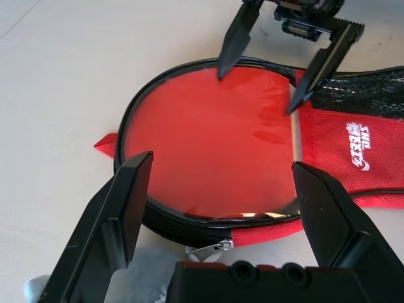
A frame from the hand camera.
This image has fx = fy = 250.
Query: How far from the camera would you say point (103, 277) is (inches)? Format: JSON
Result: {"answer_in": 3.1}
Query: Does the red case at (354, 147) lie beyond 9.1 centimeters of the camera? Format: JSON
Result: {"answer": true}
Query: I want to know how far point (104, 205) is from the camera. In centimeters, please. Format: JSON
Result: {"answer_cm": 8.2}
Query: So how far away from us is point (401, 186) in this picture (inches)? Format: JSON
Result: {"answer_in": 6.8}
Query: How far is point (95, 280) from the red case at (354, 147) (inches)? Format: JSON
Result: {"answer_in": 7.5}
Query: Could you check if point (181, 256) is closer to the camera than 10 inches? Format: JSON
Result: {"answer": true}
